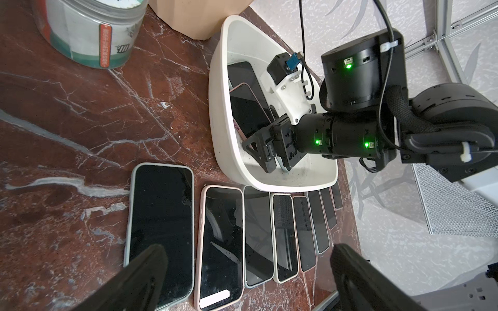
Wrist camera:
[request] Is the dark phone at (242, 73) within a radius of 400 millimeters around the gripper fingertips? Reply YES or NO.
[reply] YES
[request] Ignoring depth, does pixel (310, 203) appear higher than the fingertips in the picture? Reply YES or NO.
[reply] YES
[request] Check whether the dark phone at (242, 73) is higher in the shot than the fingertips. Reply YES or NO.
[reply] YES
